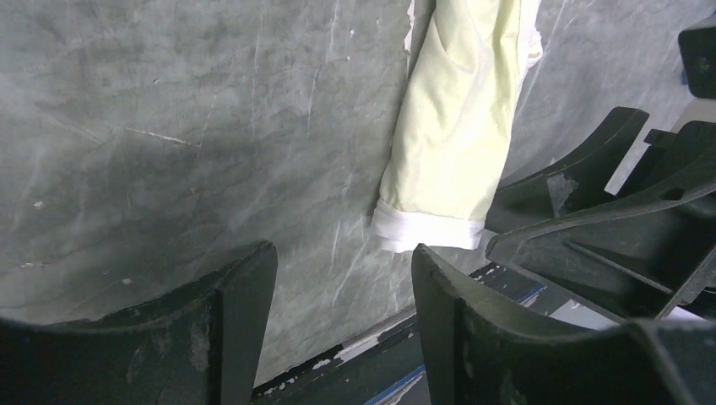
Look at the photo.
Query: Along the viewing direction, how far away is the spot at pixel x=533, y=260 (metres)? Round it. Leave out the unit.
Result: 0.18
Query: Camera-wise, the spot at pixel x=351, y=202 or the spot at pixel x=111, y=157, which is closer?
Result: spot at pixel x=111, y=157
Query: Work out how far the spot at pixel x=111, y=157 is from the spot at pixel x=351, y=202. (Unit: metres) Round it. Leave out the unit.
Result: 0.10
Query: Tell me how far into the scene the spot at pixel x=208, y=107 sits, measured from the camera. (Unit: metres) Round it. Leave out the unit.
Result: 0.12
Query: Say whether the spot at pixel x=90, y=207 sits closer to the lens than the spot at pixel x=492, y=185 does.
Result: Yep.
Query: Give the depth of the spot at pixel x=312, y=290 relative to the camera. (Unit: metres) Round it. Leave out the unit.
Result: 0.18
